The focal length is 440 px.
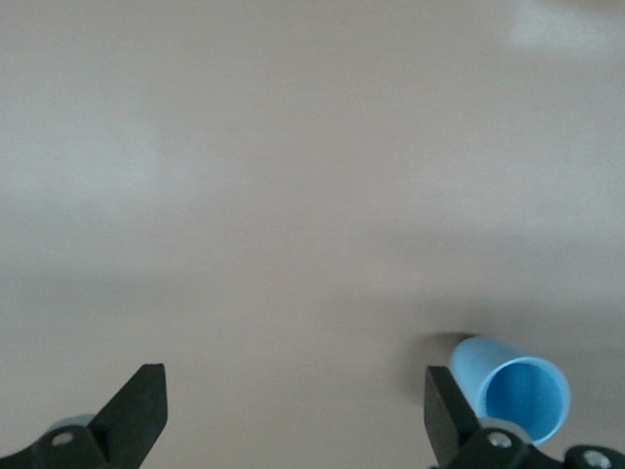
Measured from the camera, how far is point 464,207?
17.78 inches

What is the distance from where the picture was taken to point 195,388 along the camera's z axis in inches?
17.97

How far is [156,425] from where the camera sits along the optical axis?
145mm

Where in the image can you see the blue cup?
(514, 389)

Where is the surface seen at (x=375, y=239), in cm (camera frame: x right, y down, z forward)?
(6.5, 0.5, 45.1)

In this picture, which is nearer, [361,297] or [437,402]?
[437,402]

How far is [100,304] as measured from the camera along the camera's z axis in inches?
17.64

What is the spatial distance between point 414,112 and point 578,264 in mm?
238

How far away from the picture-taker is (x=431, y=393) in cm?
13.9

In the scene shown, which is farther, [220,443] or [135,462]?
[220,443]

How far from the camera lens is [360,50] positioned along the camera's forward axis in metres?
0.44

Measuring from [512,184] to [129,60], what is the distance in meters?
0.41

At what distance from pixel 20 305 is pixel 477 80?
0.52 m

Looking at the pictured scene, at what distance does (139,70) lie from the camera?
0.43 m

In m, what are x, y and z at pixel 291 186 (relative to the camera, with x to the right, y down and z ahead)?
(-0.021, -0.049, 0.445)

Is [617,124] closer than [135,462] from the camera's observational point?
No

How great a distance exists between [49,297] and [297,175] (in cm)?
27.9

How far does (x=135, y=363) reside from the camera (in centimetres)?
45.3
